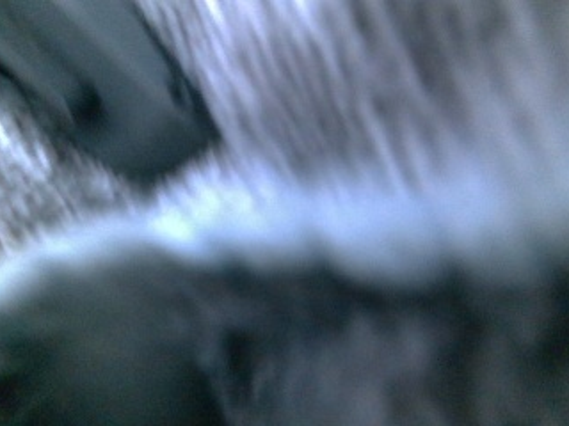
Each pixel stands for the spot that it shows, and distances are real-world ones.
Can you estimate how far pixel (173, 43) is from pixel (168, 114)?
Best guess: 0.9 cm.
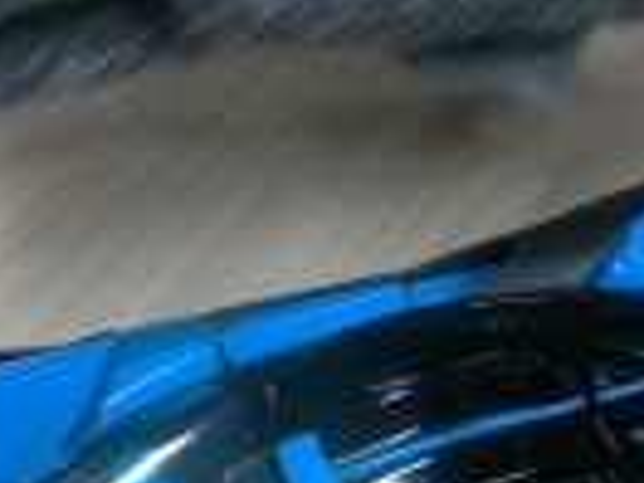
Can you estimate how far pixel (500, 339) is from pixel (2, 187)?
Best guess: 9.0 cm.
